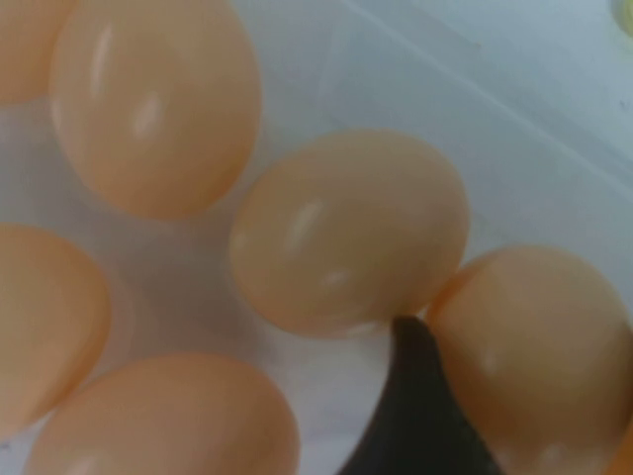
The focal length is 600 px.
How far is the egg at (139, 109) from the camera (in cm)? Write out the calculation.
True span ≈ 4.3 cm
Edge pixels: (51, 109), (259, 109)
Apparent span = 259 - 51 = 208 px
Distance = focal length * true span / apparent span = 600 * 4.3 / 208 = 12.4 cm
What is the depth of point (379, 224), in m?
0.115
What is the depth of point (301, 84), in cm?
16.9
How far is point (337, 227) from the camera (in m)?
0.115
